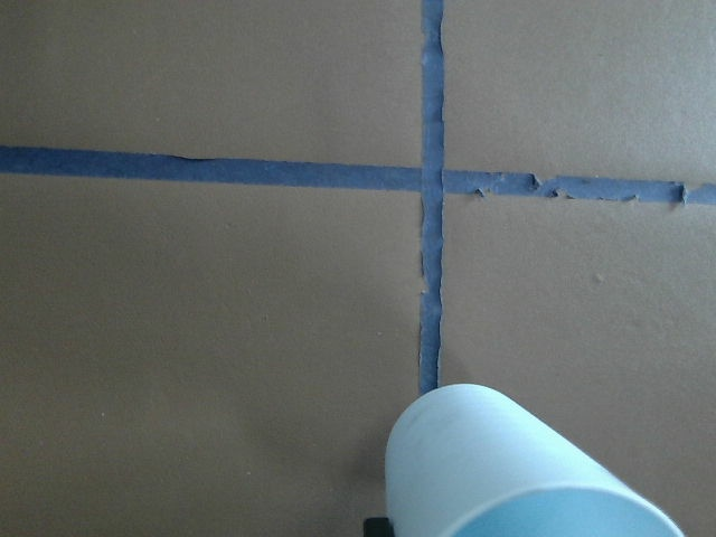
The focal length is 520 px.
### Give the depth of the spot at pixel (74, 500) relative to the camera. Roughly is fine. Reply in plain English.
Somewhere near 19 cm.

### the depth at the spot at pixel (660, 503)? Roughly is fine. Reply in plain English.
24 cm or so.

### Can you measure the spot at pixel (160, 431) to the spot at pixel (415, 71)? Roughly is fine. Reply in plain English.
Estimated: 18 cm.

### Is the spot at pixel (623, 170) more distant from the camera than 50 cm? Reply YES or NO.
NO

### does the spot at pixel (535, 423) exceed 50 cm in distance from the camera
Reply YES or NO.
NO

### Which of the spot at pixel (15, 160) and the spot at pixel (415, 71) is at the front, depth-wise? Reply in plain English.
Looks like the spot at pixel (15, 160).

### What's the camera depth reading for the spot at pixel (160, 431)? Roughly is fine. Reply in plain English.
Roughly 20 cm from the viewpoint.

